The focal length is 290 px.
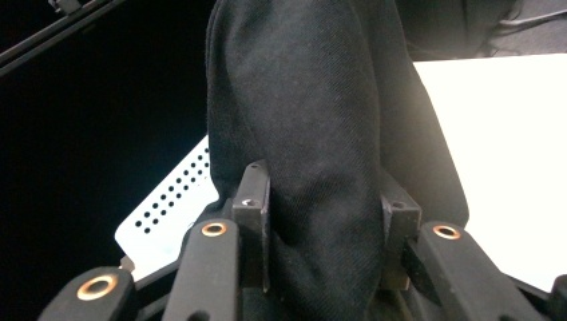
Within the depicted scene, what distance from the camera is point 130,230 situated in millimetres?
367

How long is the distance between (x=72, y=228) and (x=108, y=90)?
0.44 m

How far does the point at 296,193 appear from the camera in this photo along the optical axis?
0.08 metres

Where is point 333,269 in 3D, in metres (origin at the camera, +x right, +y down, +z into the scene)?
(0.013, 0.028, 0.075)

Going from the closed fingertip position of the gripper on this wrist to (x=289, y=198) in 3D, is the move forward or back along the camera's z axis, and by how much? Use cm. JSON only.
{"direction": "back", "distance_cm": 2.9}

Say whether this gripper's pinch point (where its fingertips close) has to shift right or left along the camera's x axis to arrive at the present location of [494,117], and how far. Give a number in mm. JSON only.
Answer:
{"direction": "right", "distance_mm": 231}

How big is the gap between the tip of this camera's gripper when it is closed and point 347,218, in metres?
0.04

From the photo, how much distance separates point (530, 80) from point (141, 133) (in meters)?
0.93

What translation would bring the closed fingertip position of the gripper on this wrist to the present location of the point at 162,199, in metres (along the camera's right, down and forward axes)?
(-0.173, 0.047, 0.282)

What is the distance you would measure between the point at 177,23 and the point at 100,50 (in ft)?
0.73

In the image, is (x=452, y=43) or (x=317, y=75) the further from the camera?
(x=452, y=43)

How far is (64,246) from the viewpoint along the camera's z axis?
886mm

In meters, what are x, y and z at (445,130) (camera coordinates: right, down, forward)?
(0.196, -0.036, 0.348)

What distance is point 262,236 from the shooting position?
7.6cm

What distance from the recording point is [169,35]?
33.83 inches

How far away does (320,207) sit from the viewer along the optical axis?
3.17 inches

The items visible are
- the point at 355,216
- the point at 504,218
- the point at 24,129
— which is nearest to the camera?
the point at 355,216

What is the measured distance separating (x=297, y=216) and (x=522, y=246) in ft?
0.79

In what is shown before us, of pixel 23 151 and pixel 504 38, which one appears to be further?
pixel 504 38

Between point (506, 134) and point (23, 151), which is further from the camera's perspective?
point (23, 151)

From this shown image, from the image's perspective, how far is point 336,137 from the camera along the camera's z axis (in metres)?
0.08

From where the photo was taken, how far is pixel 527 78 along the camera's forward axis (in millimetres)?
347

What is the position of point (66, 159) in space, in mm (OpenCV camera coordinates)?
(-618, -1, 822)

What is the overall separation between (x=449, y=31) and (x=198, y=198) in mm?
1638

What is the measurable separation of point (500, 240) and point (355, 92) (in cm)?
23.7

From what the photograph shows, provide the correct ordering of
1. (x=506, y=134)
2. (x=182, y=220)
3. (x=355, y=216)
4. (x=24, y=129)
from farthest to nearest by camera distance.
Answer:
1. (x=24, y=129)
2. (x=182, y=220)
3. (x=506, y=134)
4. (x=355, y=216)

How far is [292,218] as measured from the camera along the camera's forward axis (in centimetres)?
8.4
